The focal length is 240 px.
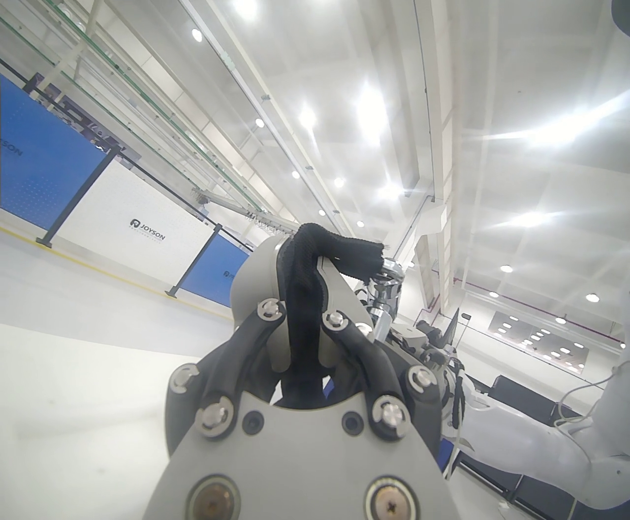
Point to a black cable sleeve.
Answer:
(340, 254)

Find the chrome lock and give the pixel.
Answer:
(387, 290)

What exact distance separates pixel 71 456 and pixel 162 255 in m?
3.10

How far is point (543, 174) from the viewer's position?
2.84m

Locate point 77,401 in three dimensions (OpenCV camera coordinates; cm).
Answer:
(-35.4, 21.8, 33.3)

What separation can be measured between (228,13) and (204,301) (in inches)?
170.62

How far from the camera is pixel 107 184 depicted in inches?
91.29

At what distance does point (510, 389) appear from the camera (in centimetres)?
277.0

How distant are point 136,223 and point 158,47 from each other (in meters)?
3.60

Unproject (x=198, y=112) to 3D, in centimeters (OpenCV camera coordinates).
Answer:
(-245.6, -335.4, 520.4)

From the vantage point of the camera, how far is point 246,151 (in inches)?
222.63

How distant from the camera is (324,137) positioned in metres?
4.21

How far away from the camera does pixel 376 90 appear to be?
310.4cm

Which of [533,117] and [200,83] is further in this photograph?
[200,83]

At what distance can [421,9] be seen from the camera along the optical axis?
202.1cm

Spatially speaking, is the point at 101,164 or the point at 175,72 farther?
the point at 175,72

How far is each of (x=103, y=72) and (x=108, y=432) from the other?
633.6 centimetres

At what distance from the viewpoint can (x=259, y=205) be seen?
6.58 m

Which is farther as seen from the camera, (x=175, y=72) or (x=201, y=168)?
(x=201, y=168)
